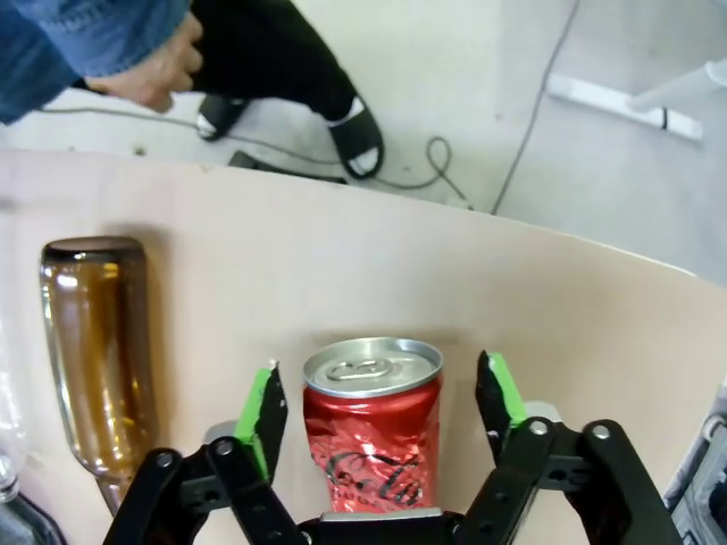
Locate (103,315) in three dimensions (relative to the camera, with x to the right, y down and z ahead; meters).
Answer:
(-0.120, 0.014, 0.171)

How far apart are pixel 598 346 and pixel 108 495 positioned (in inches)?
10.60

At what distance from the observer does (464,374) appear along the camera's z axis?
16.5 cm

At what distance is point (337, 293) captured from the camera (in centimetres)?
17.2

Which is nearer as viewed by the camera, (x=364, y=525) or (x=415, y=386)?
(x=364, y=525)

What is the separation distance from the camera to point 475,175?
2.802 feet

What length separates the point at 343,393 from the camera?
135 mm

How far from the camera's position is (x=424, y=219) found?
0.517 feet

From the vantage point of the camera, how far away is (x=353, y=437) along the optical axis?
136mm

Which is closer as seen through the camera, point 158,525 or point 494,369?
point 158,525

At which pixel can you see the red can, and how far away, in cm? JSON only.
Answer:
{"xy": [372, 432], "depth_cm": 13.5}

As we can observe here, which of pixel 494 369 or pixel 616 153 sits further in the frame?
pixel 616 153

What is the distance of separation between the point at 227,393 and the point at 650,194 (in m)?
0.945

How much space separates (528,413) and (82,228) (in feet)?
0.777

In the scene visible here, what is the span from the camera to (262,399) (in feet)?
0.406

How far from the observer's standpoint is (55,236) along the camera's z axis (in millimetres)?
207

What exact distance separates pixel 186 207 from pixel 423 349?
12.6 centimetres

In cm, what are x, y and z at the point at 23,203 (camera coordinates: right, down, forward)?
(-22.1, -5.4, 20.7)
